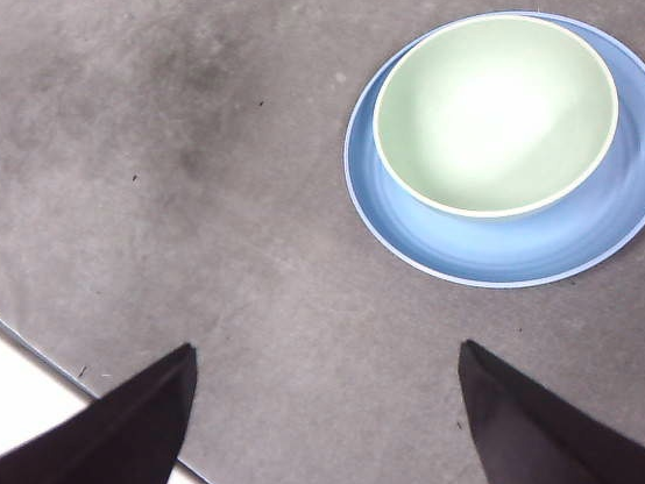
| the bowl at [495, 113] distance from lens | 37.4 cm |
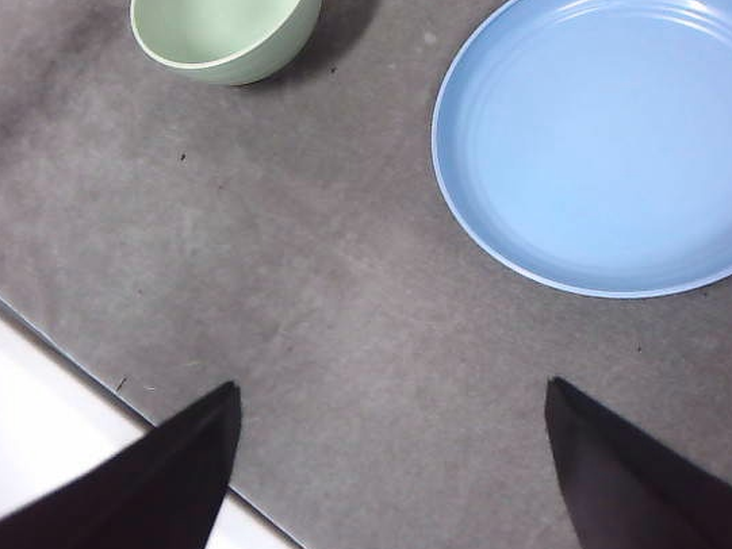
| the plate at [625, 126] distance from lens | 33.5 cm |
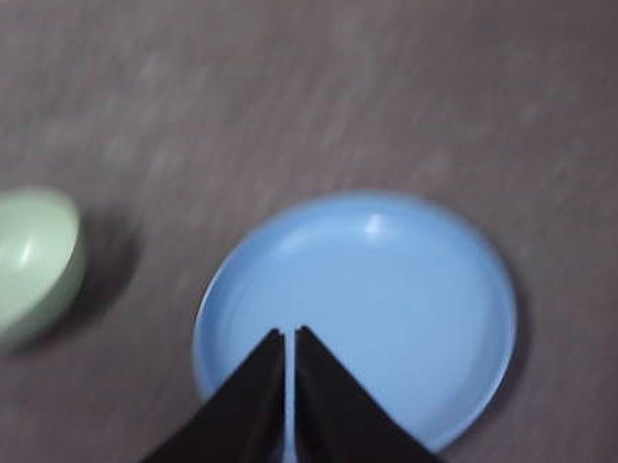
| the blue plate at [359, 317] distance from lens | 42.1 cm |
